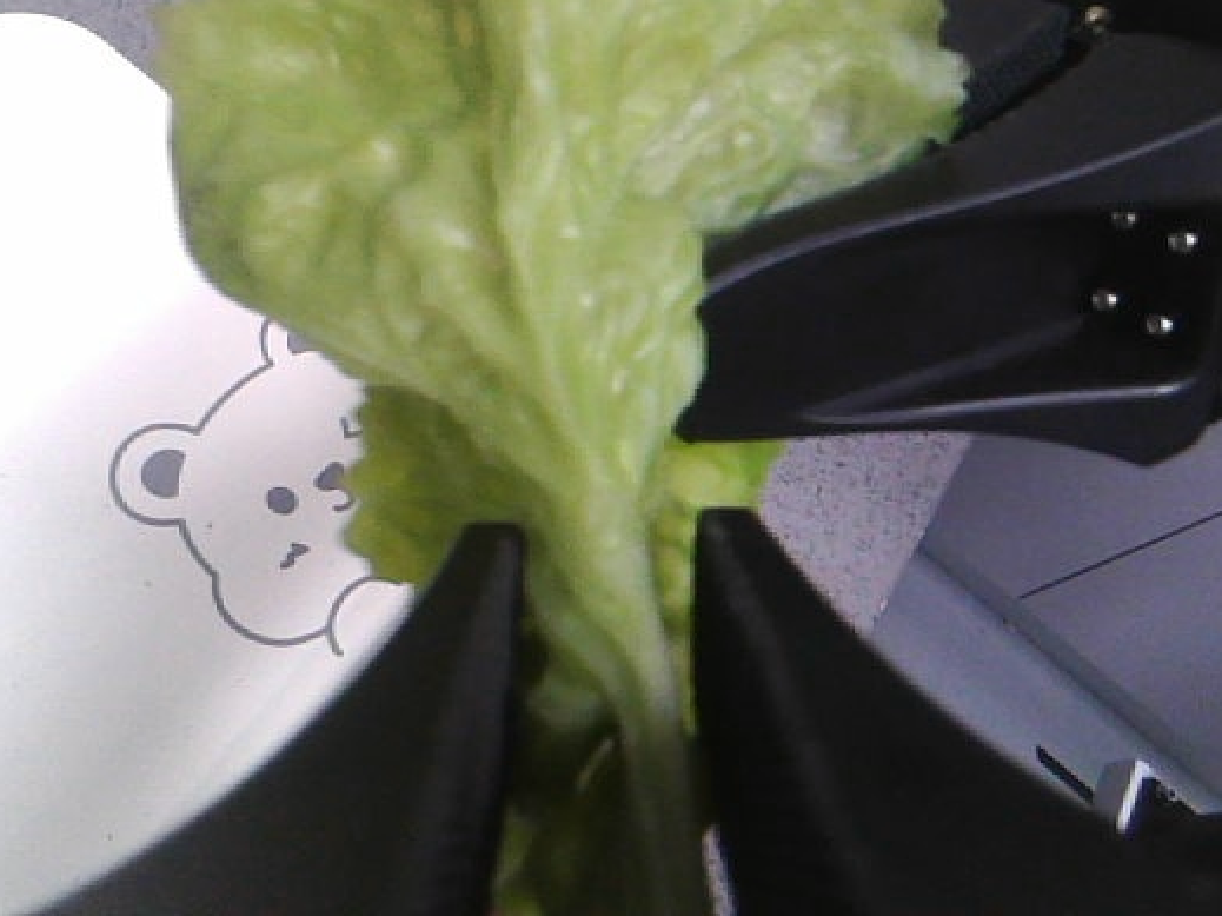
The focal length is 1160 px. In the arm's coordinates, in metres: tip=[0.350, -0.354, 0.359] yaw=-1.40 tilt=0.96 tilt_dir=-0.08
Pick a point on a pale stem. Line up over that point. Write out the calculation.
Pale stem: pixel (606, 563)
Spot straight below the gripper: (601, 592)
Error right in the image ≈ -0.003 m
Error up in the image ≈ 0.000 m
Image right, in the arm's axes = (cos(yaw), sin(yaw)) = (cos(-1.40), sin(-1.40)) = (0.170, -0.985)
Image up, in the arm's axes = (-sin(yaw), cos(yaw)) = (0.985, 0.170)
Move = error right · image right + error up · image up = -0.003 · (0.170, -0.985) + 0.000 · (0.985, 0.170) = (-0.001, 0.003) m
Target = tip + move = (0.350, -0.354) + (-0.001, 0.003) = (0.349, -0.351) m
Length of the move = √((-0.001)² + 0.003²) = 0.003 m
Already lined up (within 0.02 m)? 0.003 < 0.02, so yes
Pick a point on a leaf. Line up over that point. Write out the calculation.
Leaf: pixel (556, 142)
Spot straight below the gripper: (601, 592)
Error right in the image ≈ -0.014 m
Error up in the image ≈ 0.037 m
Image right, in the arm's axes = (cos(yaw), sin(yaw)) = (cos(-1.40), sin(-1.40)) = (0.170, -0.985)
Image up, in the arm's axes = (-sin(yaw), cos(yaw)) = (0.985, 0.170)
Move = error right · image right + error up · image up = -0.014 · (0.170, -0.985) + 0.037 · (0.985, 0.170) = (0.034, 0.020) m
Target = tip + move = (0.350, -0.354) + (0.034, 0.020) = (0.384, -0.334) m
Length of the move = √(0.034² + 0.020²) = 0.039 m
Already lined up (within 0.02 m)? 0.039 ≥ 0.02, so no
